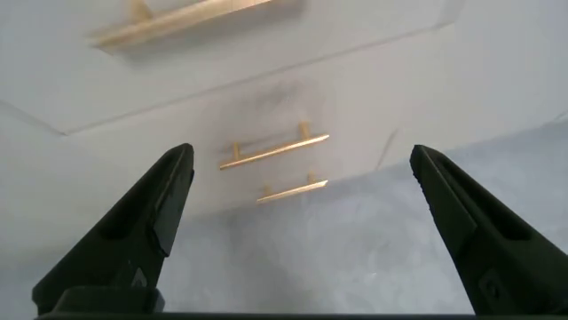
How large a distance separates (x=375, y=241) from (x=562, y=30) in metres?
0.58

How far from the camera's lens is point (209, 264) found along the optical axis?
0.82 m

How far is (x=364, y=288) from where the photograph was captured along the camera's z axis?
73.7 centimetres

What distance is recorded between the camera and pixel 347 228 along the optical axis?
78.2cm

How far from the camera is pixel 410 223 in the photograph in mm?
761

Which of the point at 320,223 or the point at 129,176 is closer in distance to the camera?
the point at 129,176

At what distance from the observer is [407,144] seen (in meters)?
0.52

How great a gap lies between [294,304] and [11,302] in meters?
0.92

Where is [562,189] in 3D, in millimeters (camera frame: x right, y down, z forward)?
(720, 76, 731)

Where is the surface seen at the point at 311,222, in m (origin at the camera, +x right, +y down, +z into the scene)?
(0.081, 0.174, 0.802)

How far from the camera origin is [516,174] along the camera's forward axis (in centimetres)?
75.8

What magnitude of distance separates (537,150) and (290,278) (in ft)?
2.46

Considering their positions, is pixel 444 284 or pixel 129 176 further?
pixel 444 284

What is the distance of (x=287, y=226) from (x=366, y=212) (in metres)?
0.22

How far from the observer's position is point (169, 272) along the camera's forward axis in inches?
33.02

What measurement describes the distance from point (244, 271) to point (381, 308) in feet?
1.21

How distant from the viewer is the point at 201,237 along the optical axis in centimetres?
85.0

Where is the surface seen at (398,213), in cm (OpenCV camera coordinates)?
(31.1, 14.5, 77.4)

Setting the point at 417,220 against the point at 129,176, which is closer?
the point at 129,176

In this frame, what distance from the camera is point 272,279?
0.78 metres

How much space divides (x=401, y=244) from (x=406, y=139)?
37.5 cm
